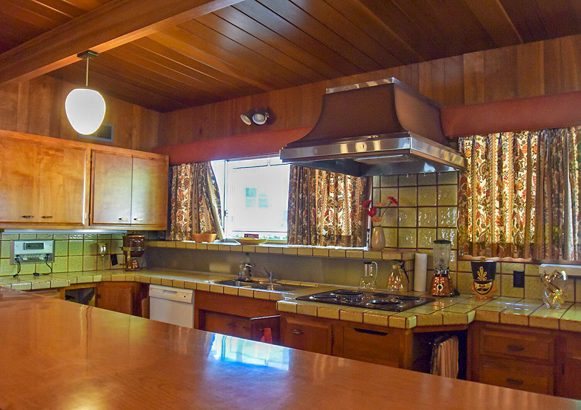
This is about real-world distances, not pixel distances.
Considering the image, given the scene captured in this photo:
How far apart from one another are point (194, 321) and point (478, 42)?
287 centimetres

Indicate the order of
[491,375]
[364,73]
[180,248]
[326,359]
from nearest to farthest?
1. [326,359]
2. [491,375]
3. [364,73]
4. [180,248]

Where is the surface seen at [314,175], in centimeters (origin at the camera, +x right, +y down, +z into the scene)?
(19, -25, 404)

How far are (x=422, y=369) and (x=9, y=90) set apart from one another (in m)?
3.84

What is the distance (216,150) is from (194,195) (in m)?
0.51

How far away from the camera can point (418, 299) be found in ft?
10.2

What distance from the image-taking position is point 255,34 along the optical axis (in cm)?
314

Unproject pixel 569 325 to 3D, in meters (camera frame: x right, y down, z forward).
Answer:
(1.39, 0.60, 2.43)

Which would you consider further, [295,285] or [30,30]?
[295,285]

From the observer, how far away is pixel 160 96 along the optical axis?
15.4 ft

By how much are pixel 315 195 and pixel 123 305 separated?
76.3 inches

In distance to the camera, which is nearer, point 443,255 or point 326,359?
point 326,359

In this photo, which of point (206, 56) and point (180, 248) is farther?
point (180, 248)

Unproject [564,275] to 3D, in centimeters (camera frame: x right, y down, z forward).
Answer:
(156, 40, 279)

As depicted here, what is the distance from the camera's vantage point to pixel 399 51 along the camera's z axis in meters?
3.35

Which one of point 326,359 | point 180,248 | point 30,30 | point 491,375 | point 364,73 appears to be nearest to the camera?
point 326,359

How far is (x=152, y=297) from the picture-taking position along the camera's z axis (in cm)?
421

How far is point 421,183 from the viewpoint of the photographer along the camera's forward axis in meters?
3.54

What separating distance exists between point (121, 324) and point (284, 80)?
274cm

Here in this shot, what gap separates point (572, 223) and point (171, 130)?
149 inches

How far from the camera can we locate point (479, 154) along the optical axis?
3.30m

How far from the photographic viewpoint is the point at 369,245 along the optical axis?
12.2ft

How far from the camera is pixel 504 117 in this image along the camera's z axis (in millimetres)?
3205
